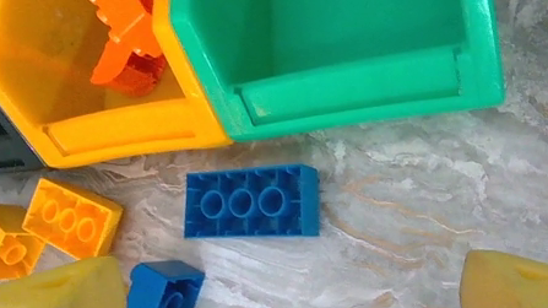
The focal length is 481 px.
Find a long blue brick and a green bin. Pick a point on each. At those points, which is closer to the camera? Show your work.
Long blue brick: at (253, 200), depth ≈ 22.2 cm
Green bin: at (477, 11), depth ≈ 16.3 cm
Comparison: 16.3 < 22.2
Closer to the camera: green bin
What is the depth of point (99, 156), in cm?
25.6
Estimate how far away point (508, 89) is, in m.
0.208
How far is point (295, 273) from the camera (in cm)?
22.8
